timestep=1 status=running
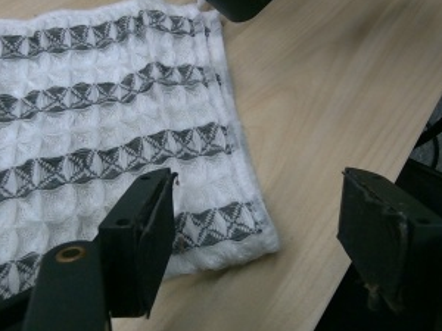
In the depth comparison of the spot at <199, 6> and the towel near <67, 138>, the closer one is the towel near <67, 138>.
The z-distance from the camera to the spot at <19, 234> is 0.110 meters.
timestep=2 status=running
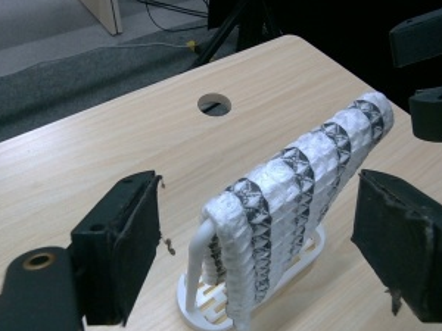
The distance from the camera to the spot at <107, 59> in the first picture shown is 0.150 meters.
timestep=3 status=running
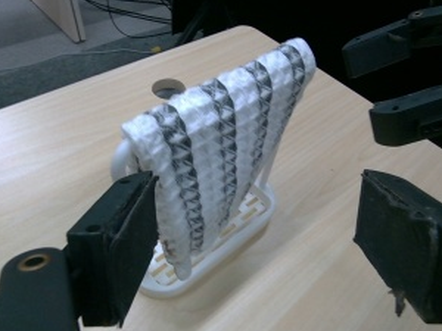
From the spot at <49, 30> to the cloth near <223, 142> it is 1.786 meters.
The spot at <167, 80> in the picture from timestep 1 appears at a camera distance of 0.141 meters.
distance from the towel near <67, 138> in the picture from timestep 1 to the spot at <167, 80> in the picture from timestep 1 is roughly 0.048 meters
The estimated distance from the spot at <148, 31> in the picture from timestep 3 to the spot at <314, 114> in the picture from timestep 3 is 1.479 meters.
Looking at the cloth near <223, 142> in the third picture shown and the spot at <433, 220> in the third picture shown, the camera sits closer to the spot at <433, 220> in the third picture shown.
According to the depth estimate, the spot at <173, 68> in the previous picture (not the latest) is 1.481 meters from the camera.
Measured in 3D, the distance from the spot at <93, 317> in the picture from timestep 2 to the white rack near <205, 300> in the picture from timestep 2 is 0.241 meters.
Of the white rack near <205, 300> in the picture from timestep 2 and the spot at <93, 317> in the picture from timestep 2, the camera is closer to the spot at <93, 317> in the picture from timestep 2.
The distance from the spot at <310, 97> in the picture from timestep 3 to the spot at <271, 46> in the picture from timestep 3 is 0.149 meters.
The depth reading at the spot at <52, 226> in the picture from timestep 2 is 0.336 meters.
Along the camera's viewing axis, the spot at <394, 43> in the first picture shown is 0.176 meters out.
